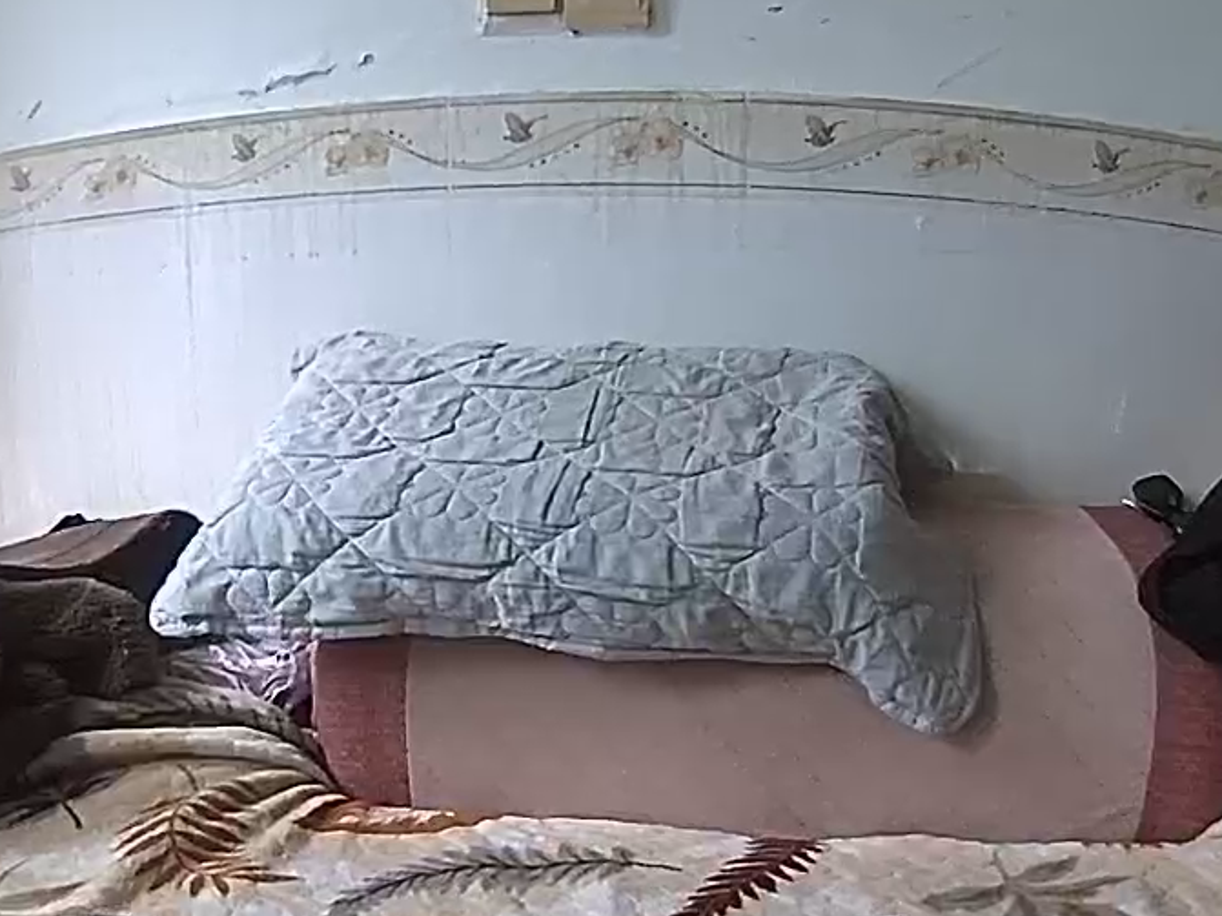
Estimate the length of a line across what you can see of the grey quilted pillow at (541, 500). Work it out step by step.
Physical size: about 59.9 cm
Edge pixels: (245, 462), (955, 553)
Apparent size = sqrt((955 - 245)^2 + (553 - 462)^2) = 716 px
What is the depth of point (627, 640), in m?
0.834
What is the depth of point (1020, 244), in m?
0.988
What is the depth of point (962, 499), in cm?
103.3
